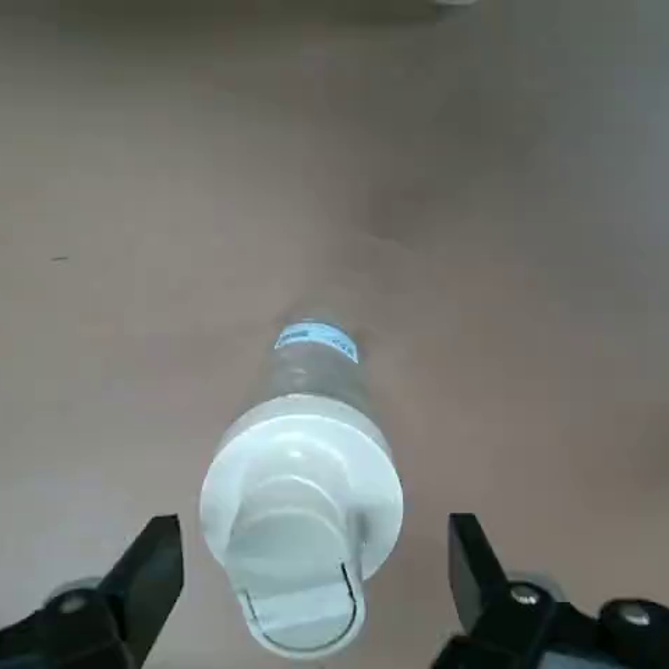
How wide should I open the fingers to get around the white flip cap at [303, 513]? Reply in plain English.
Best guess: 57 mm.
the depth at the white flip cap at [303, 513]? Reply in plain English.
It's 119 mm away.
